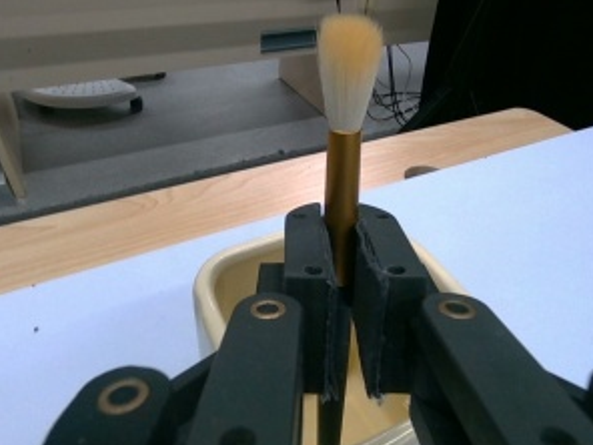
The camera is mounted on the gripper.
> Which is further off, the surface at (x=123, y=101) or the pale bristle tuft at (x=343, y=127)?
The surface at (x=123, y=101).
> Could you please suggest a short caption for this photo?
Robot gripper holding a brush
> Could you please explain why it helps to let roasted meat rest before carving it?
Resting lets the juices settle back through the meat, so less is lost when it is carved.
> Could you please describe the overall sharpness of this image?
Slightly soft and low-resolution
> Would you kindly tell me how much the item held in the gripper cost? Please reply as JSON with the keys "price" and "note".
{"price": null, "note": "The price can't be told from the photo."}
